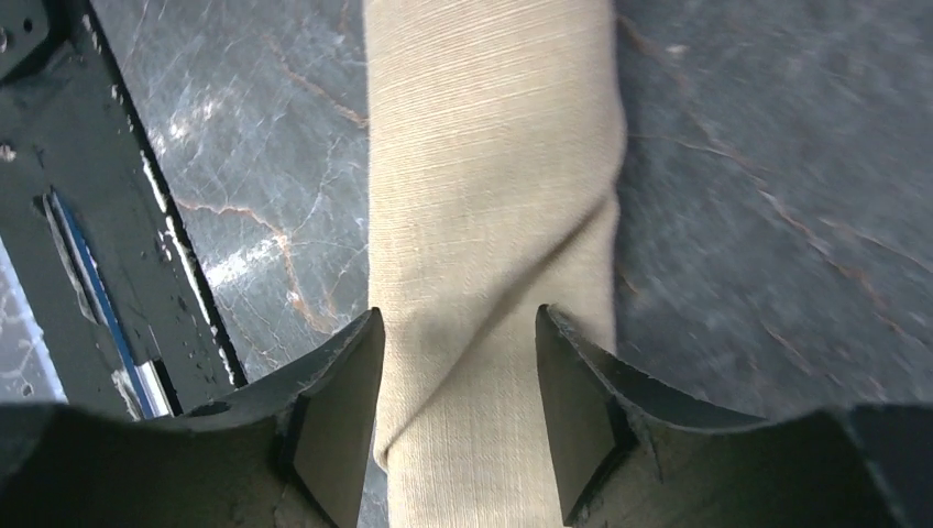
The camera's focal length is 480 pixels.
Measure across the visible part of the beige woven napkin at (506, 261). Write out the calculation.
Actual size ≈ 7.9 cm
Opposite edges: (371, 264), (611, 260)
Apparent size = √((611 - 371)² + (264 - 260)²) = 240 px
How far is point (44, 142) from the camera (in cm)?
23.9
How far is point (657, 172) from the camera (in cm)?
15.0
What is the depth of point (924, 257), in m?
0.131
